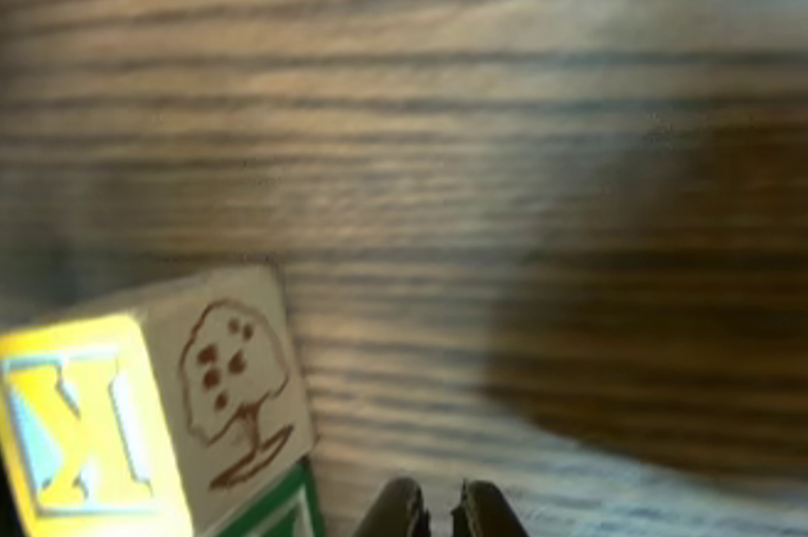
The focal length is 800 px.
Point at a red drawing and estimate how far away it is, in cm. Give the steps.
Location: (232, 358)
Endpoints: (219, 301), (254, 475)
Apparent size = √((254 − 219)² + (475 − 301)²) = 177 px
Real size ≈ 2.5 cm
Depth = focal length × real size ÷ apparent size = 800 × 2.5 ÷ 177 = 11.3 cm
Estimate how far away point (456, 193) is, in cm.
10.9
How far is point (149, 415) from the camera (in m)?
0.097
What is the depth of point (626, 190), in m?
0.101
